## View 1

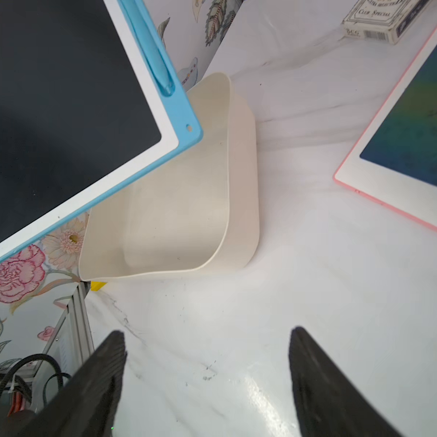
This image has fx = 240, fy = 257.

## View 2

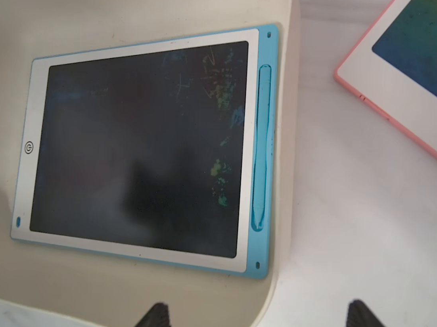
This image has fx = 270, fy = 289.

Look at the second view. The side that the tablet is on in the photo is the left.
